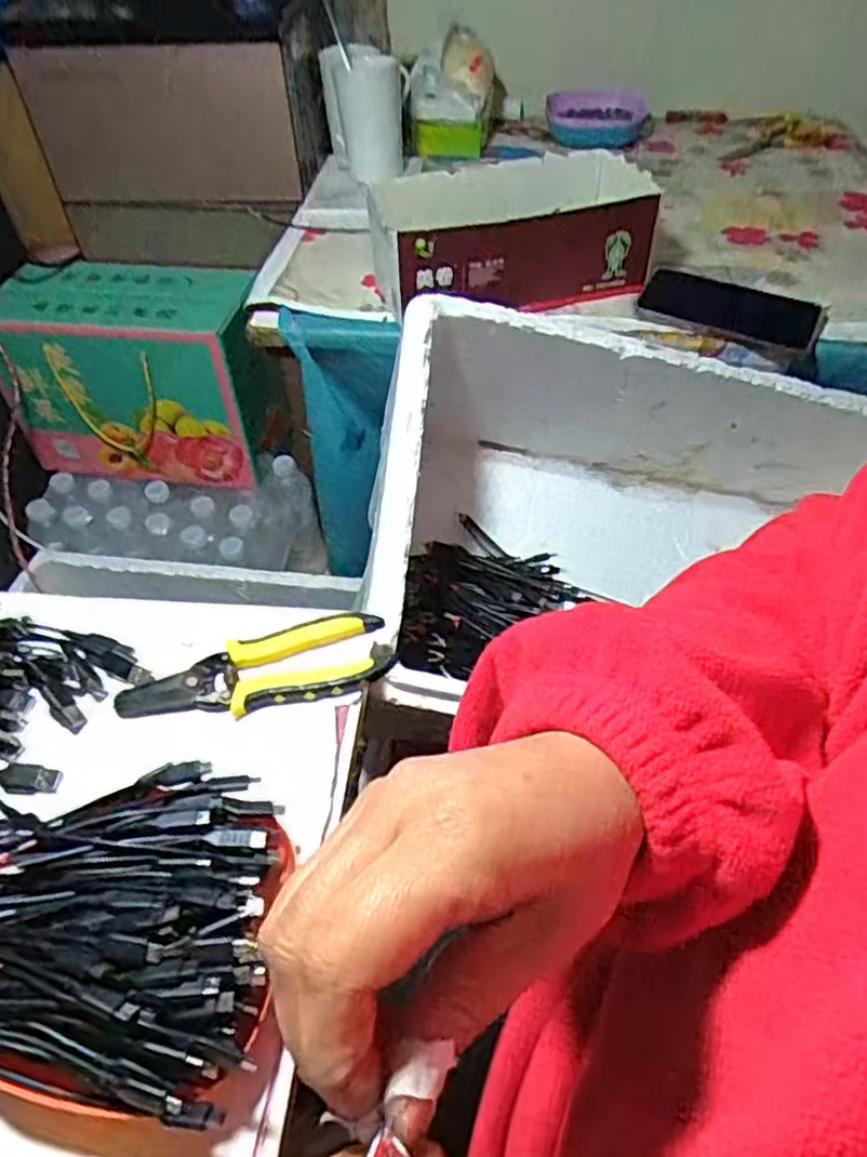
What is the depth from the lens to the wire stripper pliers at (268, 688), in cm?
47.4
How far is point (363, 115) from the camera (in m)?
0.86
